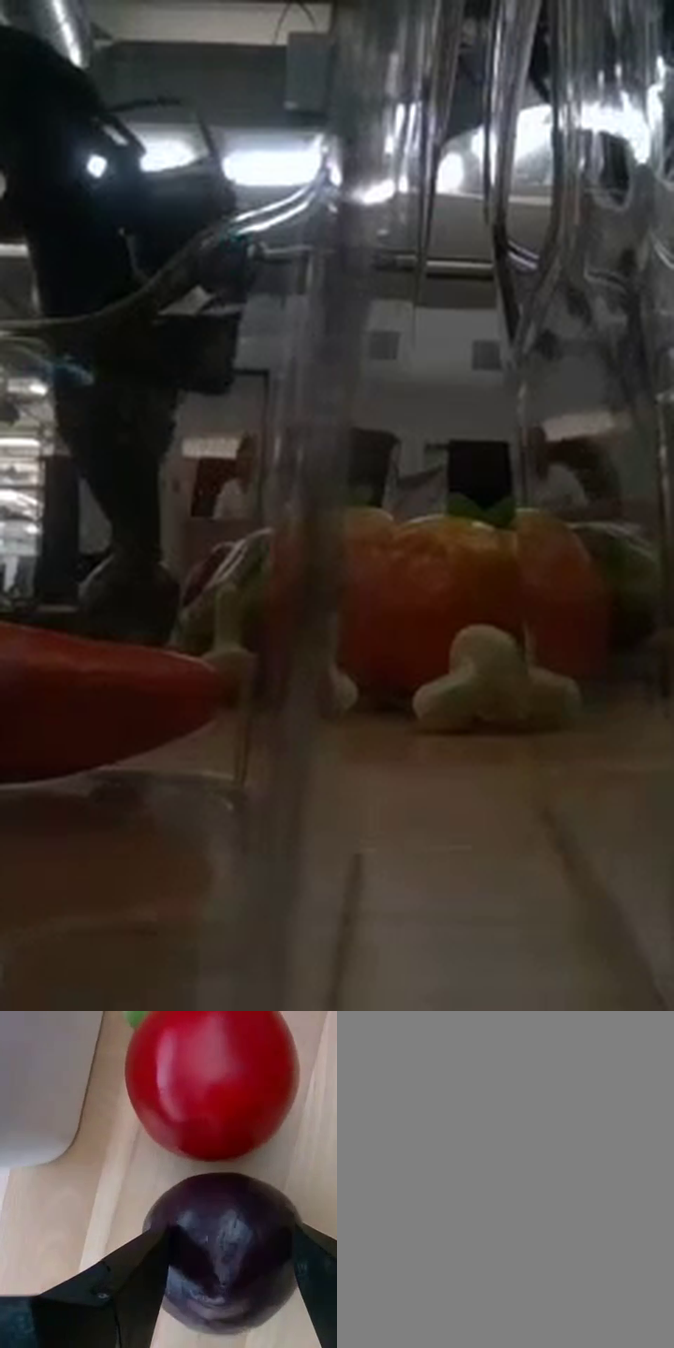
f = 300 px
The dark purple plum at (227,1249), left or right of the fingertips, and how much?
left by 0.3 cm
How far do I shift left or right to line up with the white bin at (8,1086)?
left by 7.2 cm
